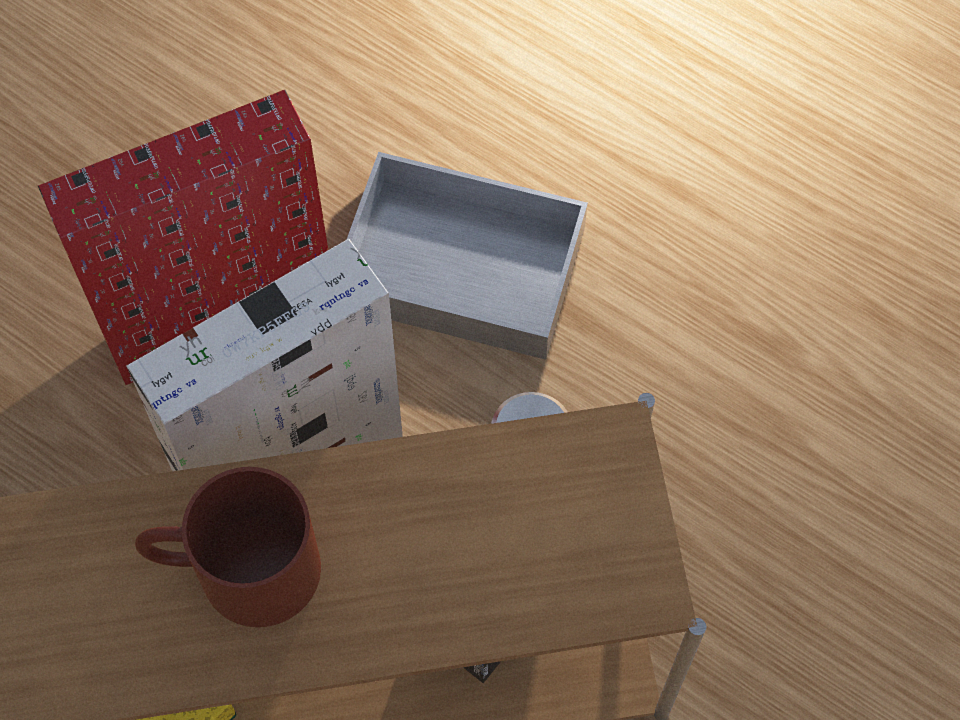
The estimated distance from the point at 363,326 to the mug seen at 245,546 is 0.18m.
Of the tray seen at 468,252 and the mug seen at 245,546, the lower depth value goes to the mug.
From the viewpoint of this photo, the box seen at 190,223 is 1.33m away.
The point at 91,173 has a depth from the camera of 1.29m.
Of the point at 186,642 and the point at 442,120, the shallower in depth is the point at 186,642.
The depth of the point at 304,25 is 1.68m.
